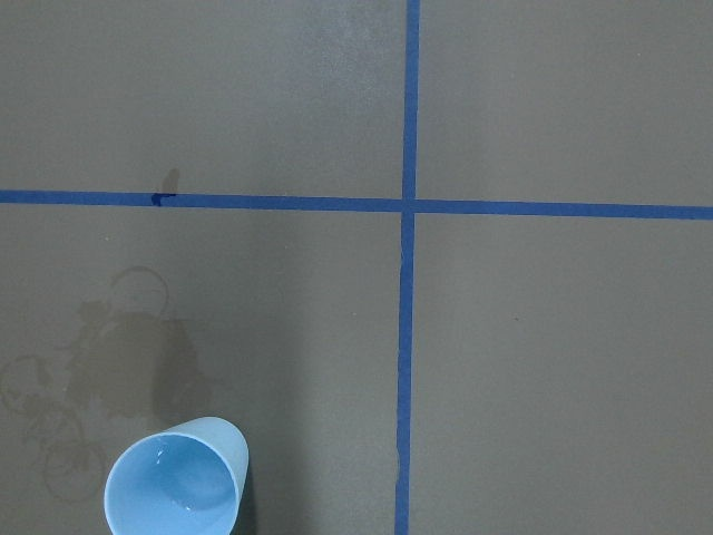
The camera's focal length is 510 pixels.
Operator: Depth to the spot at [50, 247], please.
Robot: About 38.2 centimetres
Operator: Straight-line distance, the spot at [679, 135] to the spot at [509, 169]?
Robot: About 13.4 centimetres
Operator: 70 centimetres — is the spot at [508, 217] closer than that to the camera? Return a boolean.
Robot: True
